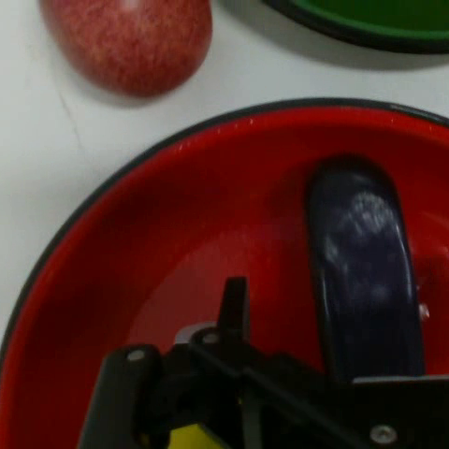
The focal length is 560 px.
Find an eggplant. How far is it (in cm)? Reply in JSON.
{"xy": [363, 266], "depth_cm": 18.9}
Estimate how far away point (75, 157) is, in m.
0.236
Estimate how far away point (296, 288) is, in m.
0.232
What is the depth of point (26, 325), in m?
0.198
